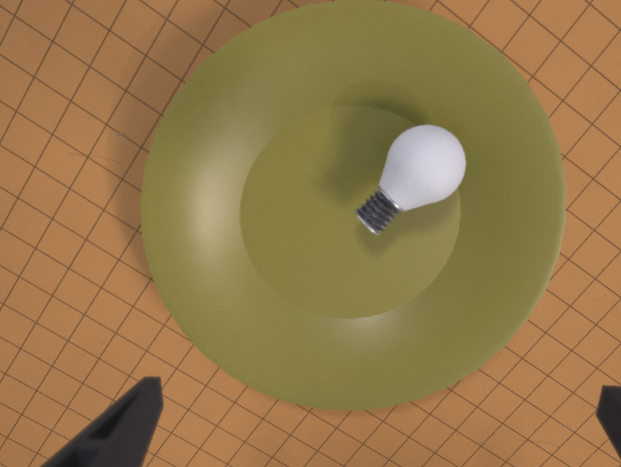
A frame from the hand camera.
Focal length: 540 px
From where the camera is, is the spot at pixel <587, 237> the more distant one compared to the bulb at <414, 175>? Write 1 for yes and 0 for no.
=> 1
Give the depth of the plate at <296, 186> relative to the camera. In inches, please. Round it.
=> I'd estimate 7 inches.
Tell me how far into the scene the spot at pixel <203, 398> sits, measured from the camera. In inches, please. Round it.
=> 9 inches.
How far is it from the plate at <296, 186> over to the bulb at <414, 175>? In inches, please. Round it.
=> I'd say 2 inches.
10 inches — is the spot at pixel <415, 375> closer than that to the camera? Write 1 for yes and 0 for no.
=> 1
Depth reading at the spot at pixel <448, 239>? In inches, please. Round it.
=> Depth: 8 inches.
Say the depth of the spot at pixel <285, 90>. In inches, please. Round it.
=> The spot at pixel <285, 90> sits about 7 inches away.
What distance is the spot at pixel <350, 30> from the camera at? In inches, please. Round it.
=> It's 6 inches away.
